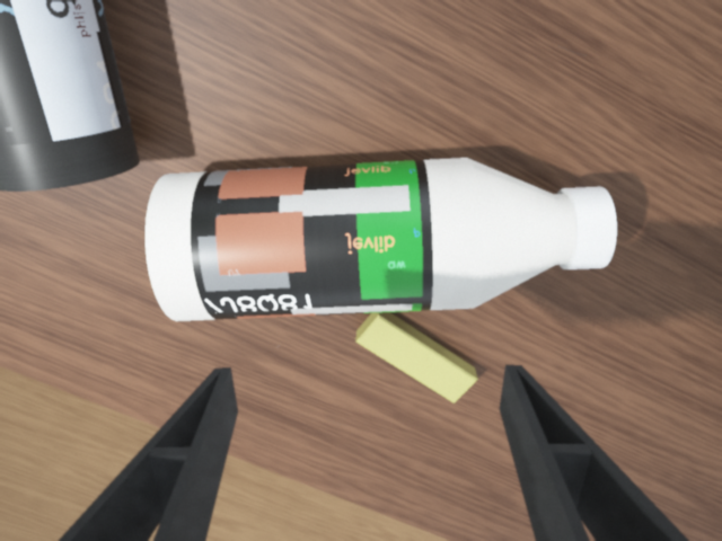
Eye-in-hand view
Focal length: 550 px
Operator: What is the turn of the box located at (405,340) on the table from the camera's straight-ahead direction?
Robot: Roughly 56 deg
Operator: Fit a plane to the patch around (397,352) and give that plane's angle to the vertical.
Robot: Roughly 90 deg
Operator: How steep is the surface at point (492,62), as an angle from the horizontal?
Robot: Roughly 0 deg
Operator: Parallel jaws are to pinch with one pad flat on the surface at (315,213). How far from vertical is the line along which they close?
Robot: Roughly 40 deg
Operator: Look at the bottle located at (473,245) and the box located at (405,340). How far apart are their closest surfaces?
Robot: Roughly 1.9 cm
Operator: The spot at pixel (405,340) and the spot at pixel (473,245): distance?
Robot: Roughly 8.0 cm
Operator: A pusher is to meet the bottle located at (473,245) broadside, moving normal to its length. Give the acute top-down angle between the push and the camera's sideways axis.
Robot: Roughly 84 deg
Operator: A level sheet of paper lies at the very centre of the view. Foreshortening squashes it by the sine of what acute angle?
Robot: Roughly 65 deg
